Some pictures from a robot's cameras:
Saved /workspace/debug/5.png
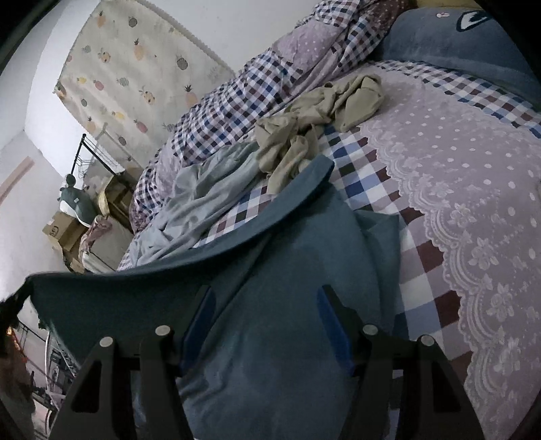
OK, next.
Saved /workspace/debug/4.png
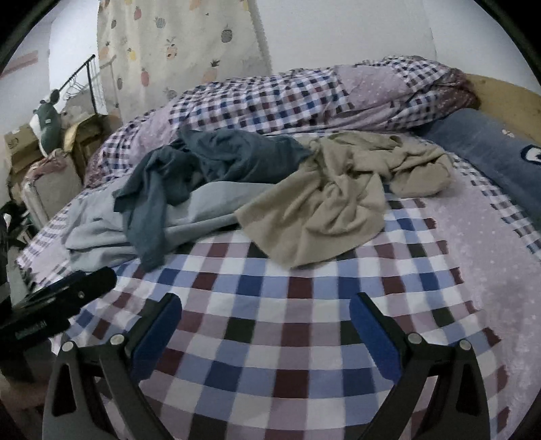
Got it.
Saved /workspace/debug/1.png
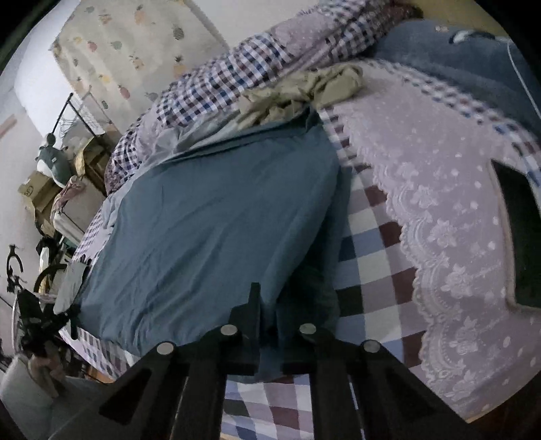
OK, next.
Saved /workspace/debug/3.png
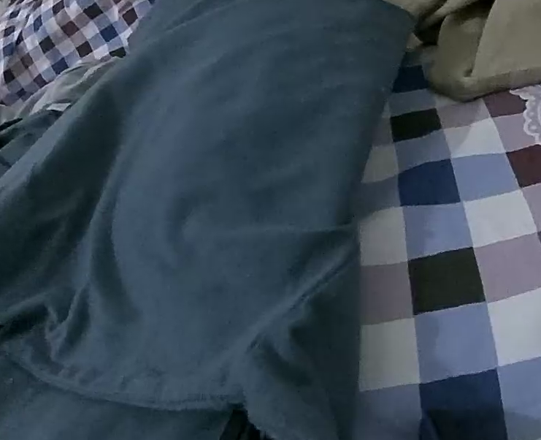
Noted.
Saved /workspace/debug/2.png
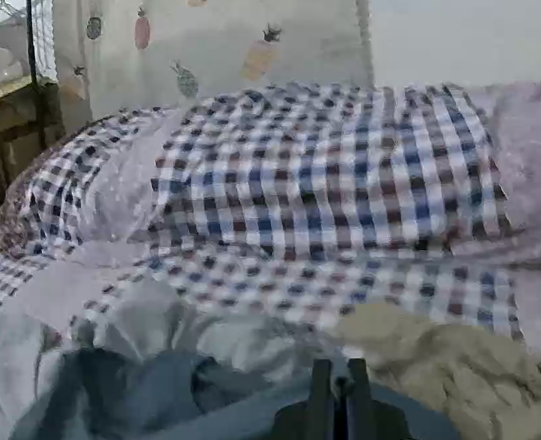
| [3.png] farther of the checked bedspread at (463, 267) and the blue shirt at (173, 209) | blue shirt |
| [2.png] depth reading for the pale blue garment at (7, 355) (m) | 0.501 |
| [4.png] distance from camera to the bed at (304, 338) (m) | 0.155 |
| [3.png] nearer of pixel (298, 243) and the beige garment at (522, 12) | pixel (298, 243) |
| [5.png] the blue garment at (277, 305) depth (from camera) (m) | 0.196 |
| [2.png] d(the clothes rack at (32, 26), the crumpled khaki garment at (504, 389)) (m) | 1.876 |
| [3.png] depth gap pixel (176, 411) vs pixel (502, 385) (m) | 0.024 |
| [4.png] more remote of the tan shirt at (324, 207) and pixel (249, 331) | tan shirt at (324, 207) |
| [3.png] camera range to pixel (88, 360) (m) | 0.156 |
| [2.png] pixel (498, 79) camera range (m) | 0.912 |
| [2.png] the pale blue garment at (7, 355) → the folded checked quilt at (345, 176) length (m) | 0.629 |
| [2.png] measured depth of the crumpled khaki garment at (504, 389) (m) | 0.361 |
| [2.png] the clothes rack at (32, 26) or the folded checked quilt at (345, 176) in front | folded checked quilt |
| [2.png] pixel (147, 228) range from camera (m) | 0.811 |
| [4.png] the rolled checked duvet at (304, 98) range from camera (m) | 0.573 |
